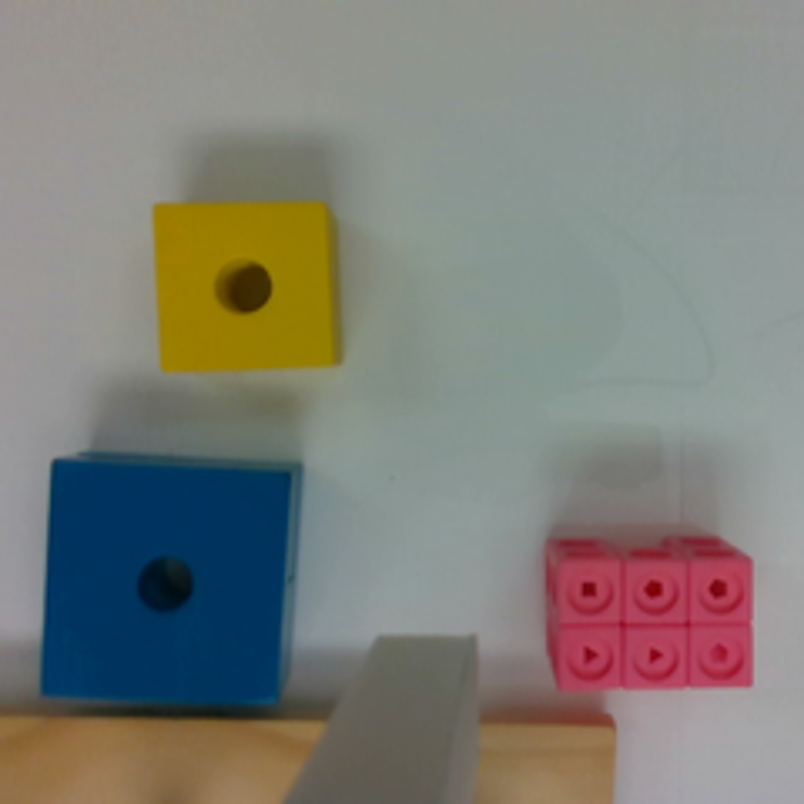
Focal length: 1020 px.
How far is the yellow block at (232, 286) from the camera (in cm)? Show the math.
Real span ≈ 5.1 cm
Edges: (159, 289), (337, 284)
Apparent span = √((337 − 159)² + (289 − 284)²) = 178 px
Depth = focal length × real span ÷ apparent span = 1020 × 5.1 ÷ 178 = 29.2 cm
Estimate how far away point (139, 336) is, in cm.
33.3
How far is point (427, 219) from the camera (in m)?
0.338
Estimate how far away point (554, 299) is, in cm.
34.2
